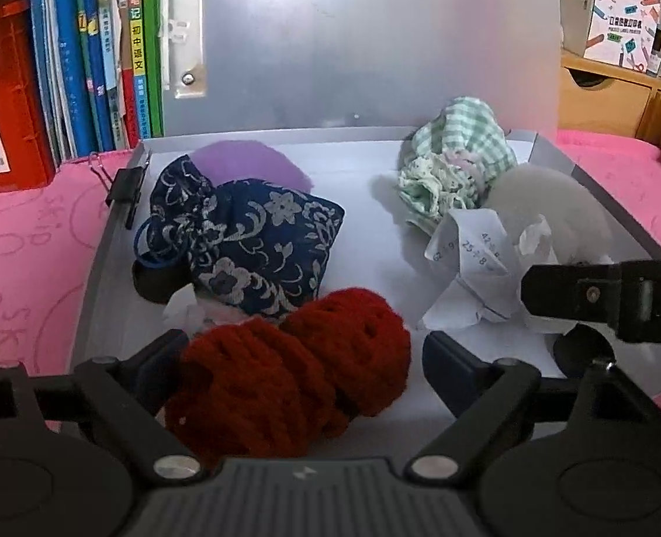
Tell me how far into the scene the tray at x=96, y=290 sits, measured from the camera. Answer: 16.2 cm
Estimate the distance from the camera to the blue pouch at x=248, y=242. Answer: 18.9 cm
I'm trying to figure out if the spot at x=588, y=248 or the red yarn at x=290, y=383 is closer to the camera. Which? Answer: The red yarn at x=290, y=383
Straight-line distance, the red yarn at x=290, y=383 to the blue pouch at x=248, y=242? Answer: 8.5 cm
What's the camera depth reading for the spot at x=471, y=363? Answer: 11.1 cm
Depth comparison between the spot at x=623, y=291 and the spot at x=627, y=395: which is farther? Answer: The spot at x=623, y=291
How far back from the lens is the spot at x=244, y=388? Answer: 11.3 cm
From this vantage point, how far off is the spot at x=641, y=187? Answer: 34.8 cm
